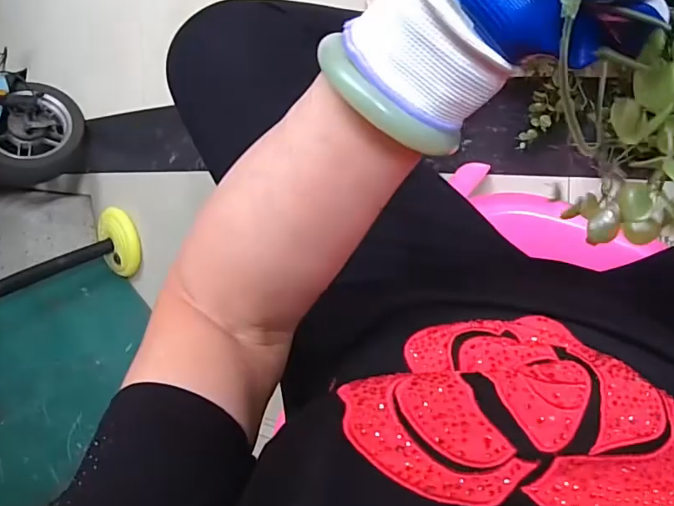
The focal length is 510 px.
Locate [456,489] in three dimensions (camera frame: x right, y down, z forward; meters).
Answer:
(0.039, 0.087, 0.171)

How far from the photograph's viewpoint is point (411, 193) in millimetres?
456

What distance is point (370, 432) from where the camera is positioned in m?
0.194

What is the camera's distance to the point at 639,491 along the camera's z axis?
16.8 centimetres

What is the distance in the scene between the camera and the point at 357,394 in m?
0.220

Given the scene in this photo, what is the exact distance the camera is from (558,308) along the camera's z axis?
0.334 m

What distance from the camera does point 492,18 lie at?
0.162m

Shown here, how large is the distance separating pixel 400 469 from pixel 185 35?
383mm

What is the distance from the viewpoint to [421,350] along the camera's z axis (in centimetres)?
28.4

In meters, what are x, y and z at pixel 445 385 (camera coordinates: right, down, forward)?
(0.046, 0.059, 0.220)

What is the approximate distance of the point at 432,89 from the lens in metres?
0.188

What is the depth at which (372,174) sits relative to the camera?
224 millimetres

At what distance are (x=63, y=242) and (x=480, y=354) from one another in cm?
144.0

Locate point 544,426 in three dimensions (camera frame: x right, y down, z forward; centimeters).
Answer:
(8.5, 7.6, 19.8)
